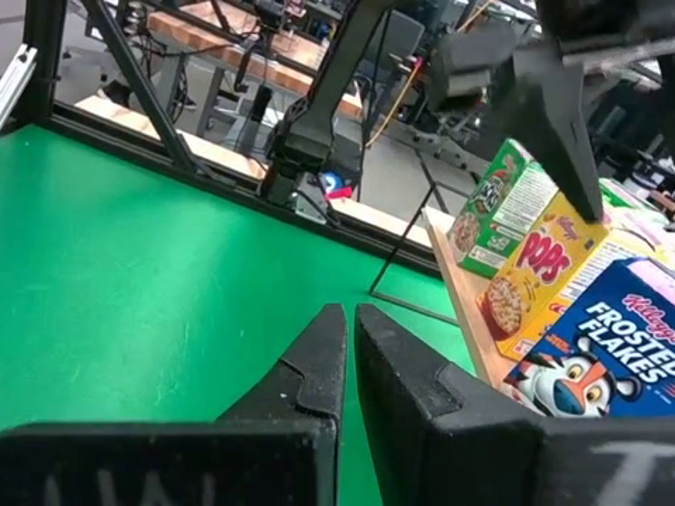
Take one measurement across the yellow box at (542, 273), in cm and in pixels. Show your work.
Physical span ≈ 12.7 cm
Edge pixels: (485, 318), (619, 214)
Apparent span = √((619 − 485)² + (318 − 214)²) = 170 px
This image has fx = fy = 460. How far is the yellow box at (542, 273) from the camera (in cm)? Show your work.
Depth = focal length × physical span / apparent span = 460 × 12.7 / 170 = 34.4 cm
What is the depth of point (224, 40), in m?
1.672
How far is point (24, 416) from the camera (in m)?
0.319
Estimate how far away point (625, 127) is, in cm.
381.3
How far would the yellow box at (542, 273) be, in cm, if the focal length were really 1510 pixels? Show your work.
Depth = focal length × physical span / apparent span = 1510 × 12.7 / 170 = 112.8 cm
